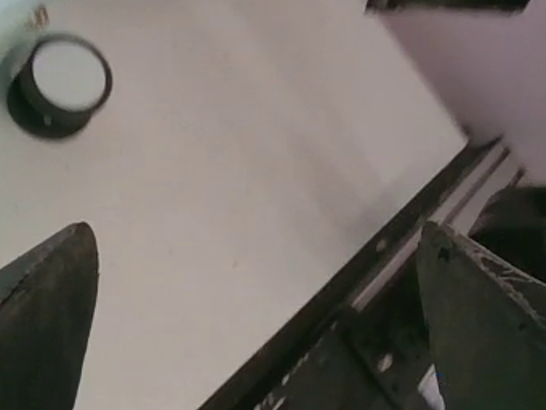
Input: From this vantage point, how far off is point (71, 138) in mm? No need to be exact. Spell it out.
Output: Four hundred fifty-two millimetres.
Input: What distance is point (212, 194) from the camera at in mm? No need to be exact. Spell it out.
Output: Five hundred twelve millimetres.
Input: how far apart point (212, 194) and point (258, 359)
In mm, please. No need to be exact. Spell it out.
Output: One hundred twenty-three millimetres.
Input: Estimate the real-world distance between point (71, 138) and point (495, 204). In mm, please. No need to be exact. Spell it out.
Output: Three hundred eighteen millimetres.
